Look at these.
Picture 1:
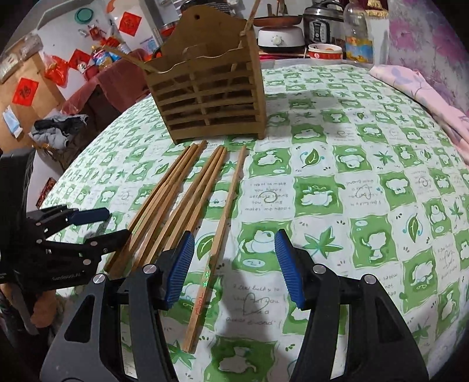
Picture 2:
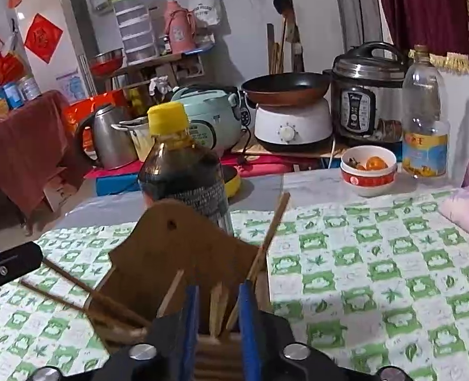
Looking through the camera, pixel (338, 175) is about 69.6 cm away.
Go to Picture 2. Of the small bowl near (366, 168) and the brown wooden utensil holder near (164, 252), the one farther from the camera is the small bowl.
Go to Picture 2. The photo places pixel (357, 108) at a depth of 76.6 cm.
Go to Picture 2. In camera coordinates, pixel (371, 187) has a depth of 57.0 cm.
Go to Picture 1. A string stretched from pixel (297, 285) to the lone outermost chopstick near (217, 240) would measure 8.4 cm.
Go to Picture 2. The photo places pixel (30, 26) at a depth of 191.0 cm.
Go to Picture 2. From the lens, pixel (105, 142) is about 101.7 cm away.
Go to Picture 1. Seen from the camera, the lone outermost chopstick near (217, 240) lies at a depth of 14.2 cm.
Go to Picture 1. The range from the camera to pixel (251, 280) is 11.9 cm.
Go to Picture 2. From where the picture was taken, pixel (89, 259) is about 54.9 cm away.
